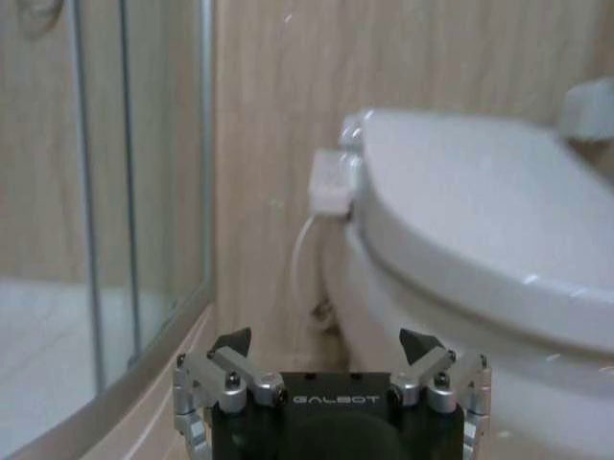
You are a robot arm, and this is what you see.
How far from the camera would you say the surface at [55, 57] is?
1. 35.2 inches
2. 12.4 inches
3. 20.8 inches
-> 1. 35.2 inches
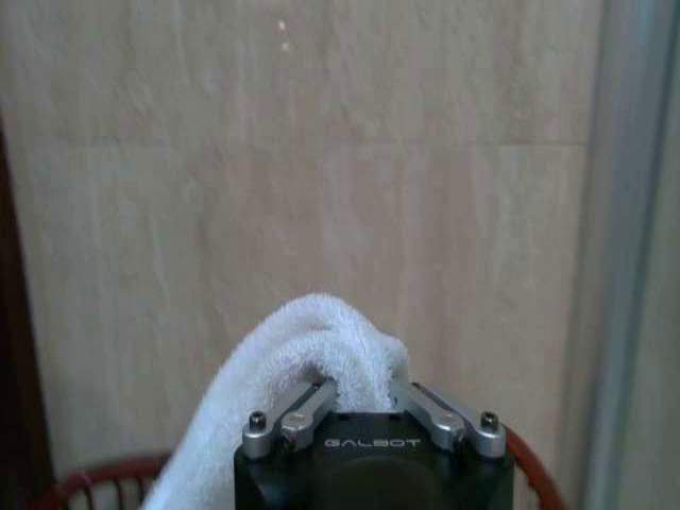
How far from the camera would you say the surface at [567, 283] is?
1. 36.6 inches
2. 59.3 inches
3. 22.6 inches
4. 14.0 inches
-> 4. 14.0 inches
